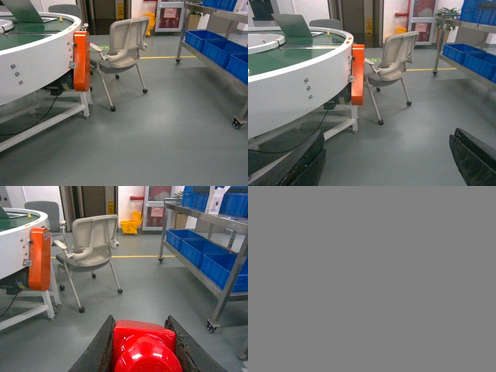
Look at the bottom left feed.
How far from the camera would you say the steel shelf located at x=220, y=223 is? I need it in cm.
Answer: 127 centimeters.
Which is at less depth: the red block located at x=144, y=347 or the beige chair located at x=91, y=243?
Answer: The red block.
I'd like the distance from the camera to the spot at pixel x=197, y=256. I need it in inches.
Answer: 64 inches.
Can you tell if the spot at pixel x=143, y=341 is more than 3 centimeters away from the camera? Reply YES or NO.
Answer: YES.
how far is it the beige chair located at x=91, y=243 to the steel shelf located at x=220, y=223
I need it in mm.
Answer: 1018 millimeters.
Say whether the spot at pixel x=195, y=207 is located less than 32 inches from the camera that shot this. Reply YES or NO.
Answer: NO.
